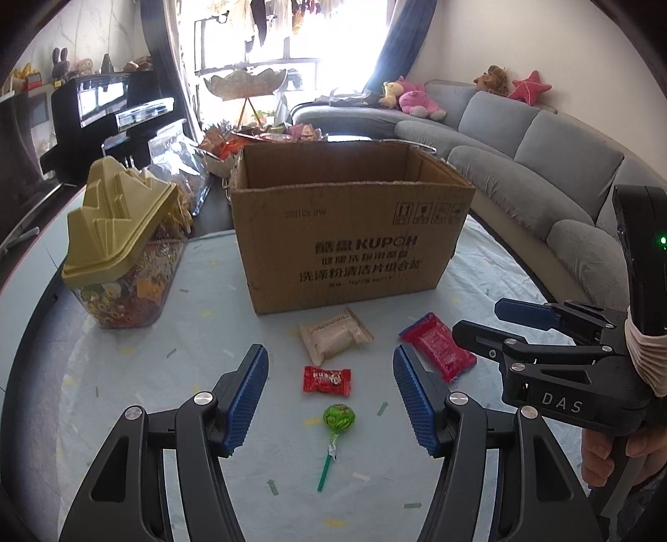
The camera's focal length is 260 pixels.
Compare the surface at (317, 74) with the surface at (522, 195): which one is closer to the camera?
the surface at (522, 195)

Next, the distance between the surface at (522, 195) and the surface at (253, 446).
approximately 1069 millimetres

distance from camera to the surface at (253, 446)?
approximately 177 millimetres

I'm checking: the surface at (332, 382) further than 110 millimetres from the camera? Reply YES or NO.
YES

